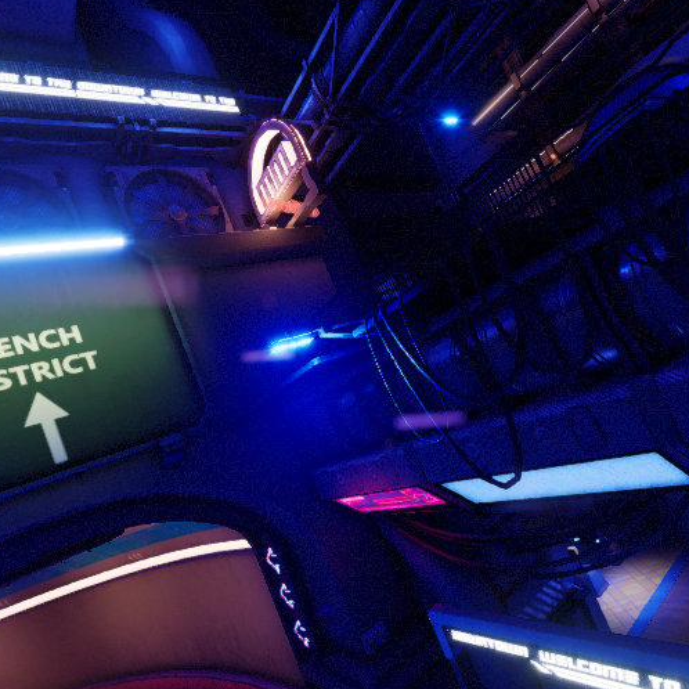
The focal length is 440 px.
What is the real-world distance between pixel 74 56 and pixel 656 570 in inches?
1565

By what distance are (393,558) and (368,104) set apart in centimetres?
1579

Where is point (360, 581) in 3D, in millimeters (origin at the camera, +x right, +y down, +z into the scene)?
(487, 7520, 13355)

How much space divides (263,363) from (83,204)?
29.7 ft

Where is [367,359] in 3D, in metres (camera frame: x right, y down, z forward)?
(0.51, 0.37, 10.10)

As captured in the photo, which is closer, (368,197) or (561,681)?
(561,681)

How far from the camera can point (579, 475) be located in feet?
24.8

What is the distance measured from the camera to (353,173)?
23796mm

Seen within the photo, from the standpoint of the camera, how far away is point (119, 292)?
12.2 m

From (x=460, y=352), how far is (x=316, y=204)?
9.88 meters

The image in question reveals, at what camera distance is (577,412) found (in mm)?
6831

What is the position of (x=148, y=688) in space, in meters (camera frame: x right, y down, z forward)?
(-12.47, 21.89, 26.06)

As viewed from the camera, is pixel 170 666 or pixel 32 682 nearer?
pixel 170 666

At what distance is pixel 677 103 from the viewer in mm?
3414

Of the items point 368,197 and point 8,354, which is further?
point 368,197

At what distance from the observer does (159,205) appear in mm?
17226

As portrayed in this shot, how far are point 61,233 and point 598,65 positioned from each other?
1569 cm

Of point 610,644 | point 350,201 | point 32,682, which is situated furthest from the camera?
point 32,682

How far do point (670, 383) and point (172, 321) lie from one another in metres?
11.5

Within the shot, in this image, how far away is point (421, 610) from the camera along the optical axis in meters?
13.9

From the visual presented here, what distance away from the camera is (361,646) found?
12.6 metres

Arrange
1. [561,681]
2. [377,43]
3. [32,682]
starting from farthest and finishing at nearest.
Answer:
[32,682] > [377,43] > [561,681]

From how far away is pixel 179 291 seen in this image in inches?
543
